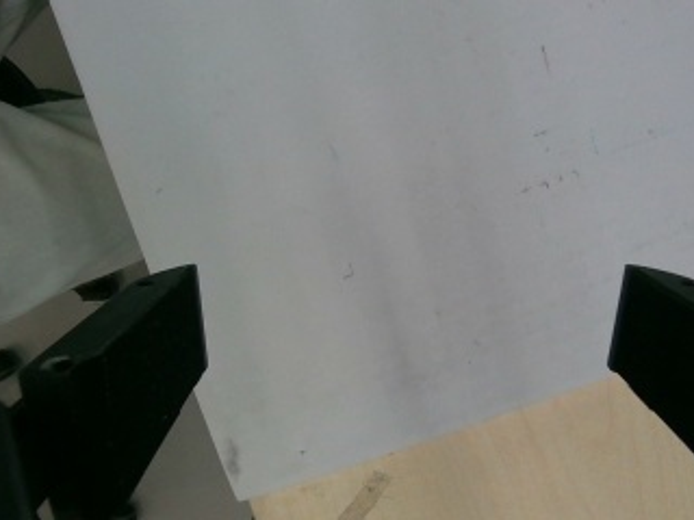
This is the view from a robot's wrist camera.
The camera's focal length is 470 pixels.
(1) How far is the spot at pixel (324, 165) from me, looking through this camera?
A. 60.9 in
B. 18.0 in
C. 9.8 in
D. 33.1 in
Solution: C
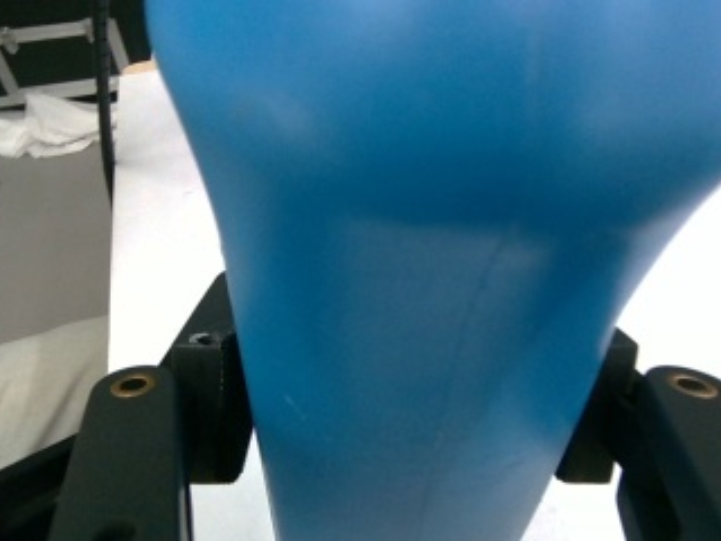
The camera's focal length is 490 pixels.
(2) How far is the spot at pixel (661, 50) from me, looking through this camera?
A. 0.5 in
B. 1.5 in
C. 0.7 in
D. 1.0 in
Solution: B
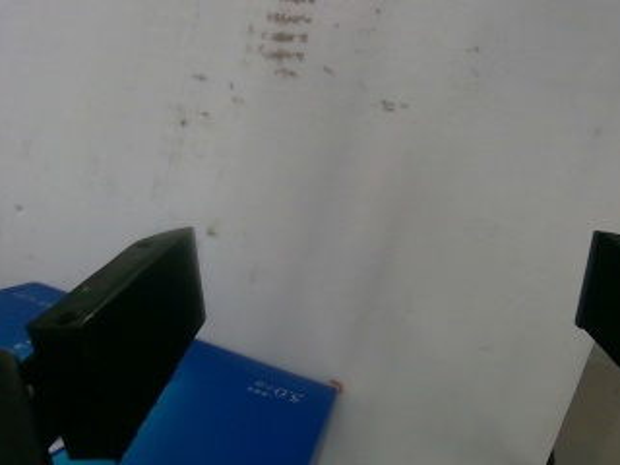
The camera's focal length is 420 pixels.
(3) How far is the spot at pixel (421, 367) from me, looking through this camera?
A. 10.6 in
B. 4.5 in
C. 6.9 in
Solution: A
